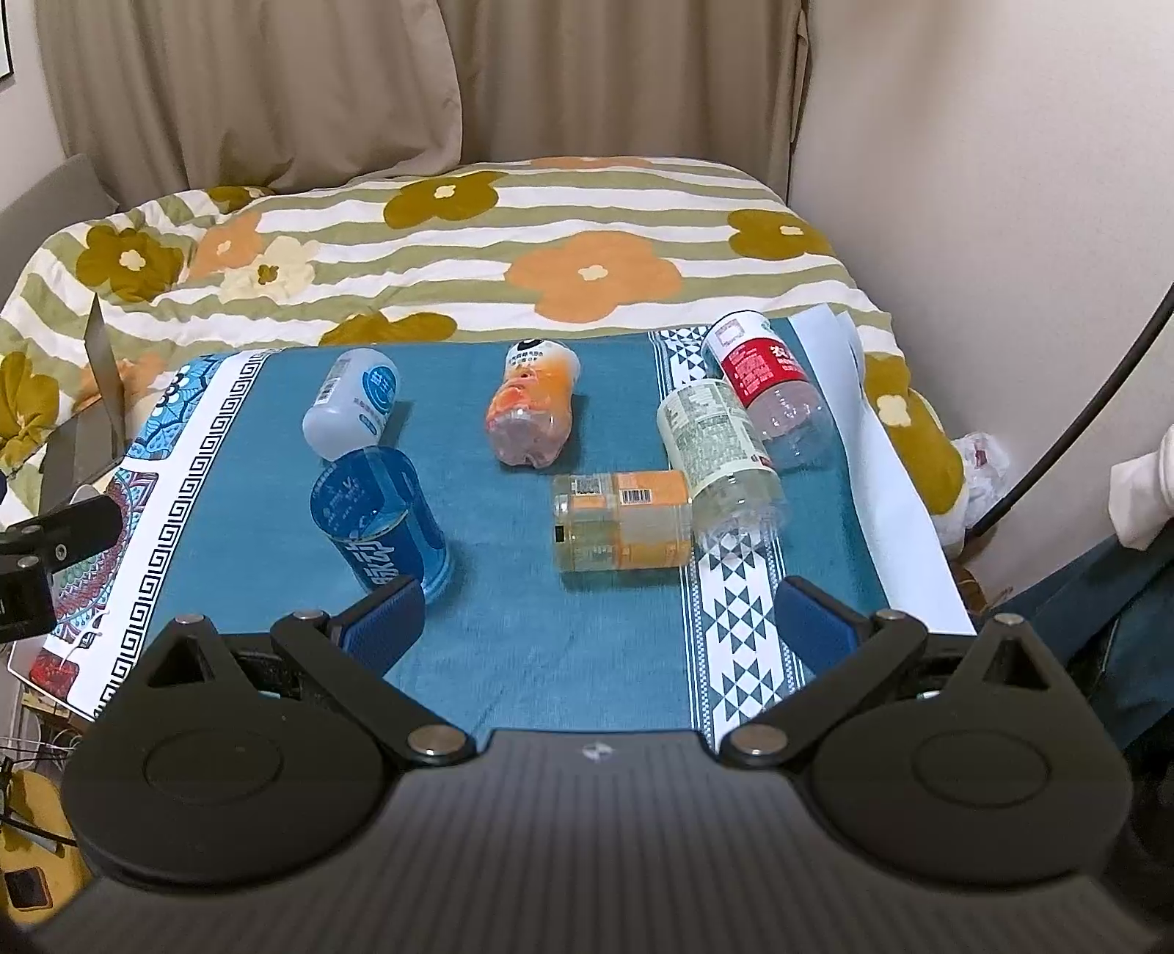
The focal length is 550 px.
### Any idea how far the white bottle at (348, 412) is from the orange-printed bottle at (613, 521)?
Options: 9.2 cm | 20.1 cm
20.1 cm

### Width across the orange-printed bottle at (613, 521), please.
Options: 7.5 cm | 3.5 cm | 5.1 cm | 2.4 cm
7.5 cm

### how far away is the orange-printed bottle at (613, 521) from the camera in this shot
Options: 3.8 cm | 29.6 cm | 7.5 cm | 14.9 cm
29.6 cm

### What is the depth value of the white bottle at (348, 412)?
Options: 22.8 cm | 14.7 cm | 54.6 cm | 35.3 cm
35.3 cm

